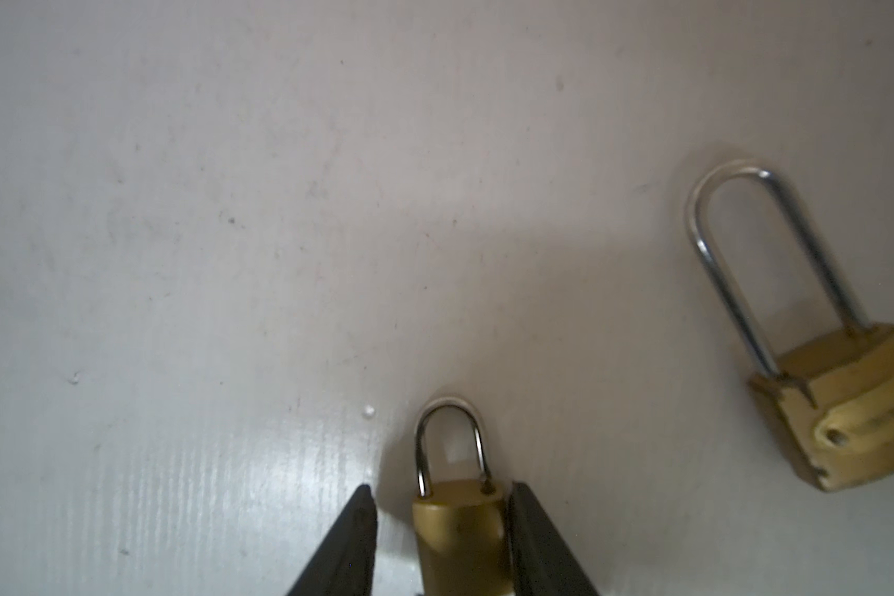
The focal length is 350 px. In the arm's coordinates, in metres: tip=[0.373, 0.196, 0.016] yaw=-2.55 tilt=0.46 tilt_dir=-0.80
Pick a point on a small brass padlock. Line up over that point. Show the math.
Small brass padlock: at (458, 541)
Spot straight below the gripper: (439, 504)
Error right in the picture ≈ 0.006 m
Error up in the picture ≈ -0.005 m
Picture right, in the arm's axes = (cos(yaw), sin(yaw)) = (cos(-2.55), sin(-2.55)) = (-0.830, -0.558)
Picture up, in the arm's axes = (-sin(yaw), cos(yaw)) = (0.558, -0.830)
Move = error right * picture right + error up * picture up = 0.006 * (-0.830, -0.558) + (-0.005) * (0.558, -0.830) = (-0.008, 0.001) m
Goal = tip + move = (0.373, 0.196) + (-0.008, 0.001) = (0.365, 0.197) m
Distance to move = sqrt((-0.008)^2 + 0.001^2) = 0.008 m
Lined up to begin with (within 0.02 m)? 0.008 < 0.02, so yes
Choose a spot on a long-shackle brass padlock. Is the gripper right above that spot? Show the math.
Long-shackle brass padlock: at (845, 412)
Spot straight below the gripper: (439, 504)
Error right in the picture ≈ 0.093 m
Error up in the picture ≈ 0.027 m
Picture right, in the arm's axes = (cos(yaw), sin(yaw)) = (cos(-2.55), sin(-2.55)) = (-0.830, -0.558)
Picture up, in the arm's axes = (-sin(yaw), cos(yaw)) = (0.558, -0.830)
Move = error right * picture right + error up * picture up = 0.093 * (-0.830, -0.558) + 0.027 * (0.558, -0.830) = (-0.062, -0.074) m
Goal = tip + move = (0.373, 0.196) + (-0.062, -0.074) = (0.311, 0.122) m
Distance to move = sqrt((-0.062)^2 + (-0.074)^2) = 0.097 m
Lined up (within 0.02 m)? 0.097 >= 0.02, so no
